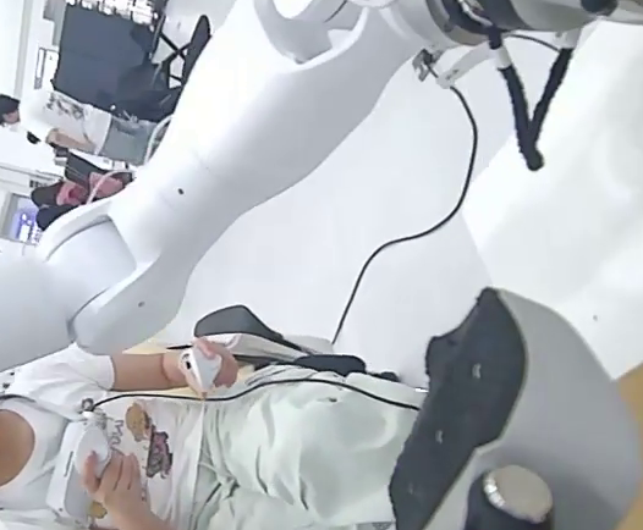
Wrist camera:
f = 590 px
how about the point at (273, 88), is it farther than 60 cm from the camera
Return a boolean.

false

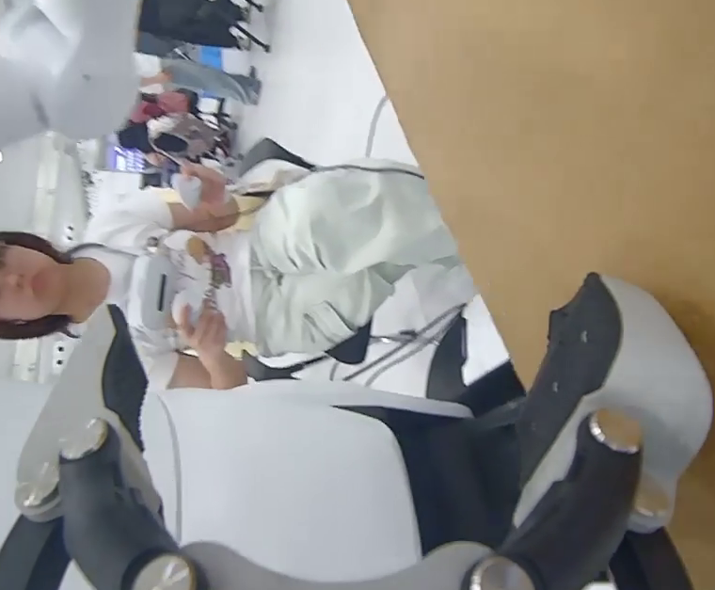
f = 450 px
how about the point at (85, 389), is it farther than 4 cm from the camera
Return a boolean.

true

